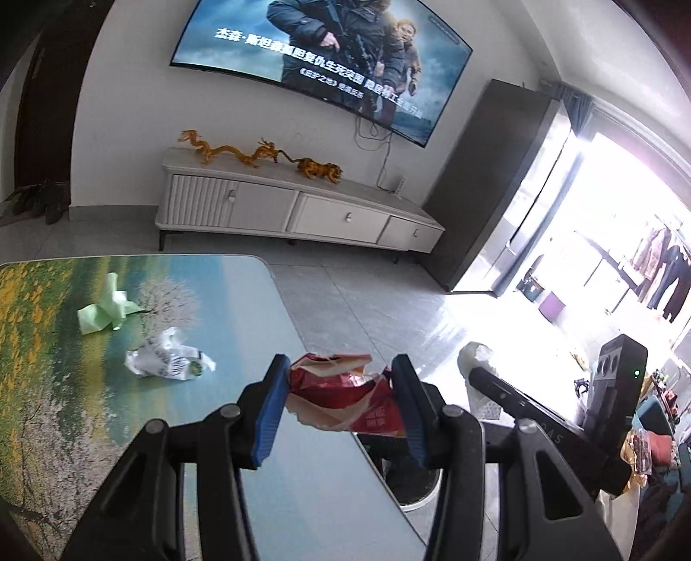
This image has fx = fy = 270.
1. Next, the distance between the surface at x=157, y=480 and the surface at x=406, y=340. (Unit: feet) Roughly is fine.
About 4 ft
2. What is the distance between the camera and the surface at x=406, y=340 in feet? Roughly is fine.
About 4 ft
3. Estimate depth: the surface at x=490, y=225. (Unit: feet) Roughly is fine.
About 5 ft
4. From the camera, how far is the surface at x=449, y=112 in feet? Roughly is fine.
About 5 ft
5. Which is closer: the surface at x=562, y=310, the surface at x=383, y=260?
The surface at x=383, y=260
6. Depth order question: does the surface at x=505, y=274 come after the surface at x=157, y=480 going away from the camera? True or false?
True
